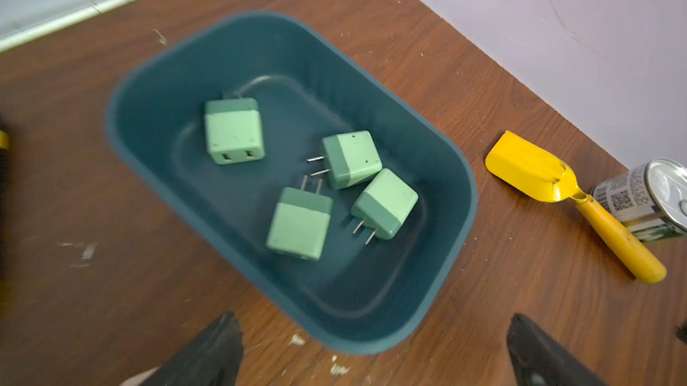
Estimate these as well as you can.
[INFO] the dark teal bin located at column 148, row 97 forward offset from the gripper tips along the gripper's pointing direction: 13.1cm
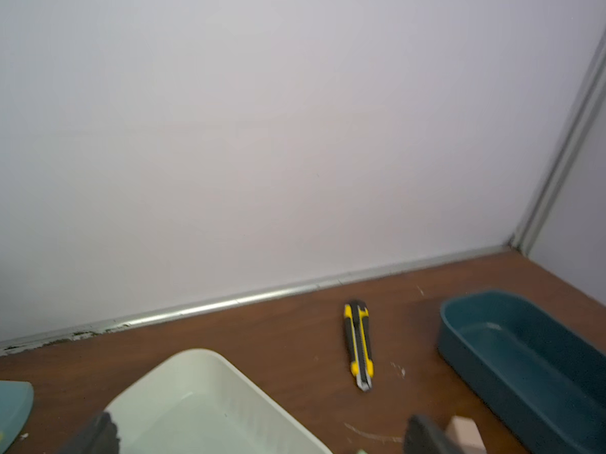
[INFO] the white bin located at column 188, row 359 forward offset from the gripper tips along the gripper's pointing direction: 25.5cm
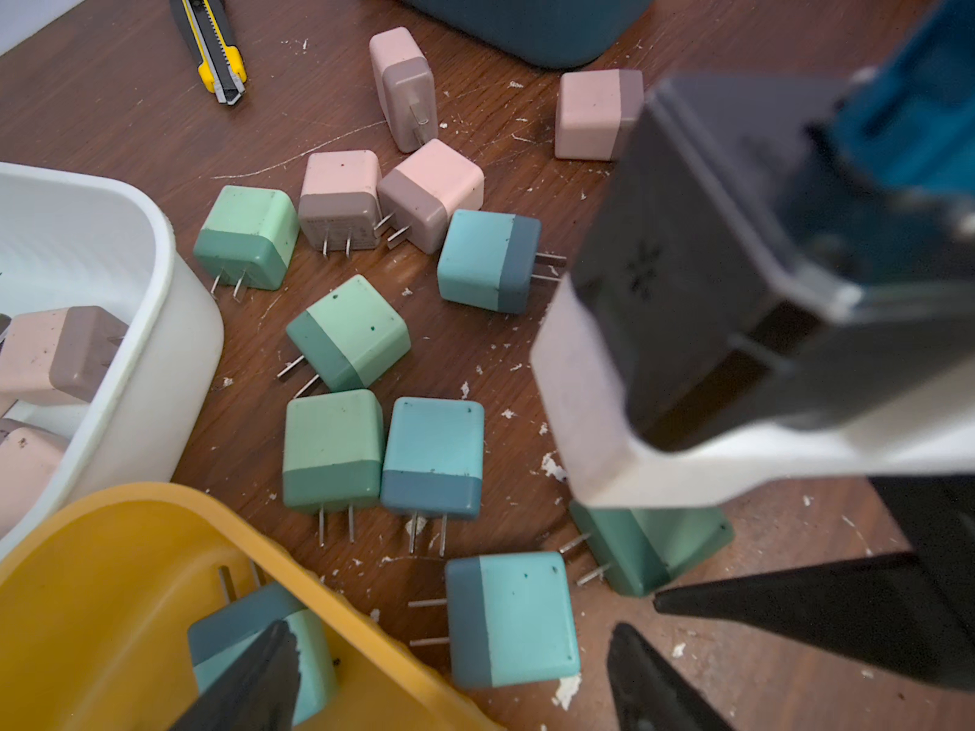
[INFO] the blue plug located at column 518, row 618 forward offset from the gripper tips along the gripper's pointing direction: 3.4cm
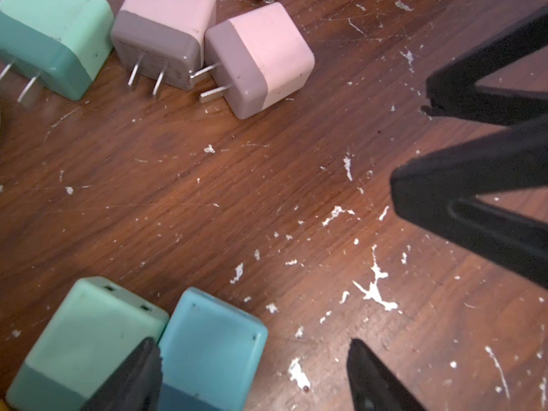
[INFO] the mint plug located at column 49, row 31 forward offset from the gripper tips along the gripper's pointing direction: 7.9cm
